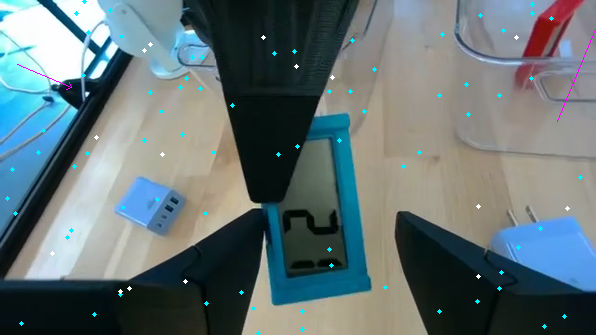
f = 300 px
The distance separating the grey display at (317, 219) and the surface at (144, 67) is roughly 515 millimetres.
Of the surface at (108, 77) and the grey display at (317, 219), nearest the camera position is the grey display at (317, 219).
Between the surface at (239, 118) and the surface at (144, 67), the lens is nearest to the surface at (239, 118).
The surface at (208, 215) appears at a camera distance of 307 millimetres.
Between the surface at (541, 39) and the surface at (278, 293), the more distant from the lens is the surface at (541, 39).
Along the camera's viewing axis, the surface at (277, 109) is 88 millimetres out.
